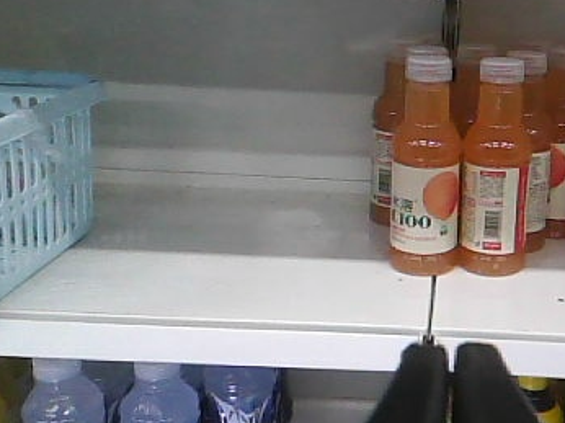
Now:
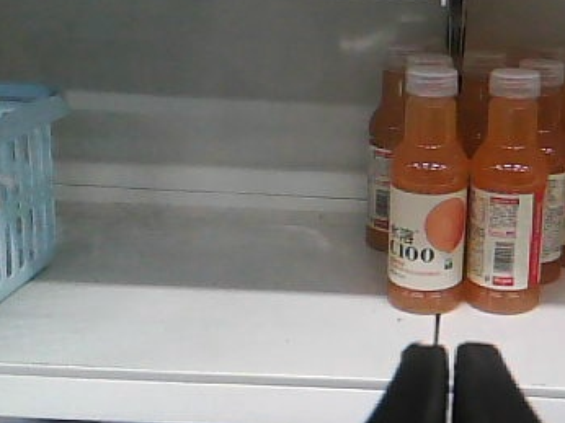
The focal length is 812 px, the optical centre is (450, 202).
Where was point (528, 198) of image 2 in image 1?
[514, 171]
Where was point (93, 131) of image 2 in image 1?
[120, 119]
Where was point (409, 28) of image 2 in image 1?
[408, 24]
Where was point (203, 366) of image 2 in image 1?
[229, 315]
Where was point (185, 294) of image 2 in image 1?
[209, 259]
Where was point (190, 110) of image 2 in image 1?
[208, 99]
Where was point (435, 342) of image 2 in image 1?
[431, 297]
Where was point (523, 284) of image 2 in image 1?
[510, 249]
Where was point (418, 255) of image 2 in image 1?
[417, 222]
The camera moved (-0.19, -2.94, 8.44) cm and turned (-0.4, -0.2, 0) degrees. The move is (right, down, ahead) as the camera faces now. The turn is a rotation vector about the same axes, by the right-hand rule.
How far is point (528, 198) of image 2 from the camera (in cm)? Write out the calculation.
Same point in image 1: (514, 171)
Lens distortion: small
Without the rotation = (514, 171) rotated by (0.4, 0.2, 0) degrees = (517, 165)
Shift in y = 165 − 198 = -33 px
Pixels from centre = 165 − 202 = -37 px
Depth = (focal length × move down − pixels from centre × move ahead) ÷ shift = (812 × (-2.94) − (-37) × 8.44) ÷ (-33) = (-2387.28 − (-312.28)) ÷ (-33) = -2075 ÷ (-33) = 62.9 cm
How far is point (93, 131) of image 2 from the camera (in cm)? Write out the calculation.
Same point in image 1: (120, 119)
Lens distortion: small
Without the rotation = (120, 119) rotated by (0.4, 0.2, 0) degrees = (123, 113)
Shift in x = 123 − 93 = 30 px
Pixels from centre = 123 − 450 = -327 px
Depth = (focal length × move right − pixels from centre × move ahead) ÷ shift = (812 × (-0.19) − (-327) × 8.44) ÷ 30 = (-154.28 − (-2759.88)) ÷ 30 = 2605.6 ÷ 30 = 86.9 cm
